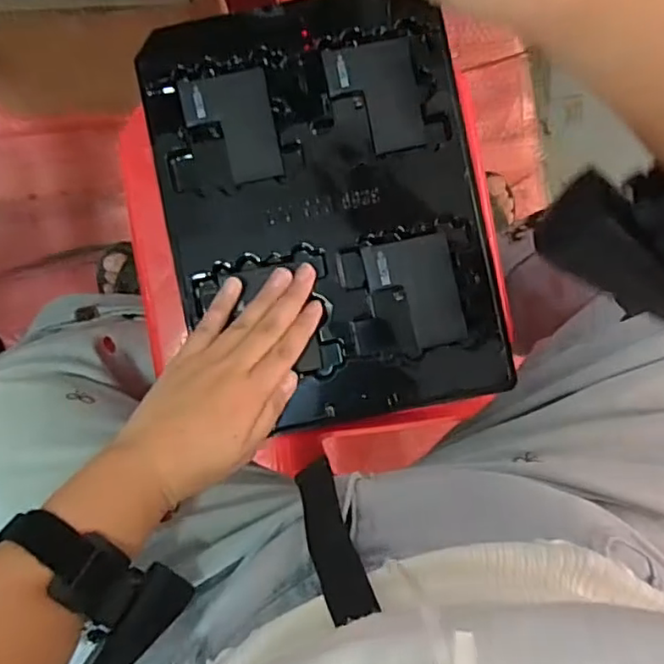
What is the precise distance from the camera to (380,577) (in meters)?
0.29

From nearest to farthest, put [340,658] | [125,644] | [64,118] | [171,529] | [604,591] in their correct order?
[340,658] < [604,591] < [125,644] < [171,529] < [64,118]

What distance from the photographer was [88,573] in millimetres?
317

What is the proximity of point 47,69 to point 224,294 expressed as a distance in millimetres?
660

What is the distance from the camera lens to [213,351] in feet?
1.29

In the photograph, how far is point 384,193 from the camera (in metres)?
0.42

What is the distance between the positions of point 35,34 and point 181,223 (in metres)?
0.59

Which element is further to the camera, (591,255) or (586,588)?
(586,588)

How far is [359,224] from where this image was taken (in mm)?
419

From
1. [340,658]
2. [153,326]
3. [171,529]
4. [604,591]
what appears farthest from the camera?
[153,326]

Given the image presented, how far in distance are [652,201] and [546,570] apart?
19.4cm

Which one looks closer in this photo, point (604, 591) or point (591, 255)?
point (591, 255)

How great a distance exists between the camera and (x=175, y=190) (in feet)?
1.40

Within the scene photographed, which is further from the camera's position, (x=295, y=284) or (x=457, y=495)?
(x=295, y=284)

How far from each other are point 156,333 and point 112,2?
38.5cm

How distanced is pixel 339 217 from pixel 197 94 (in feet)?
0.44

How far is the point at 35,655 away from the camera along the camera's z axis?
0.954 ft

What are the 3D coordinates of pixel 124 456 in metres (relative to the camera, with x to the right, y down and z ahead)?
(-0.122, 0.073, 0.358)

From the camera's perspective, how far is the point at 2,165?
1019mm

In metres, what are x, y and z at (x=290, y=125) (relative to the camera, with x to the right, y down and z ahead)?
(-0.029, -0.145, 0.427)

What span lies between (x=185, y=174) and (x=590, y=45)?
0.31 m

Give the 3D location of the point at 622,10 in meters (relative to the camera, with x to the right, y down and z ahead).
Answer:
(0.080, -0.089, 0.168)

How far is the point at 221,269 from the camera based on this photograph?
0.43 meters
